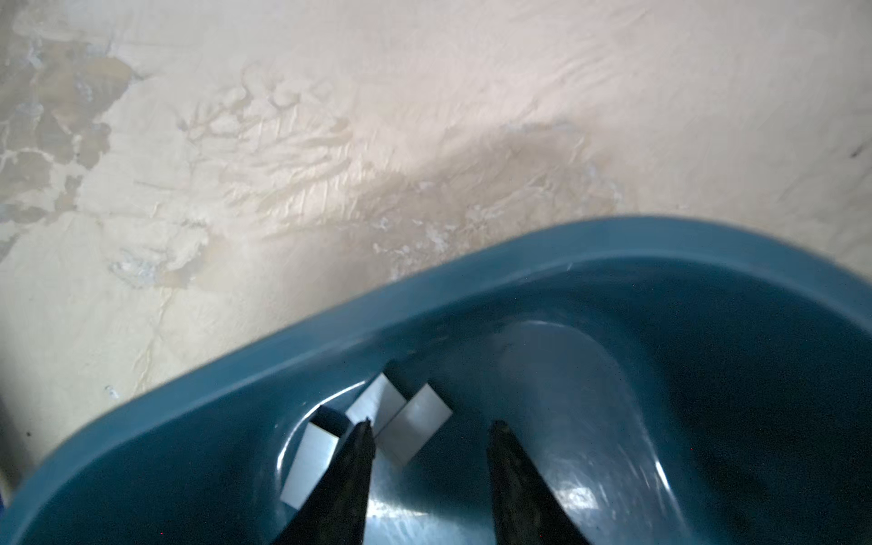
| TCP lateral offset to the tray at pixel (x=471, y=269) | Right by 0.7cm |
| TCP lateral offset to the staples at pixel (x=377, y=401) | Left by 1.7cm |
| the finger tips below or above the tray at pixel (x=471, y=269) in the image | Below |
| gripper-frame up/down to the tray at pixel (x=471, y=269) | Up by 6.7cm |
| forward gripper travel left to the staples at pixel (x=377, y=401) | 1.1cm |
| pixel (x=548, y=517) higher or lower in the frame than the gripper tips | Lower |
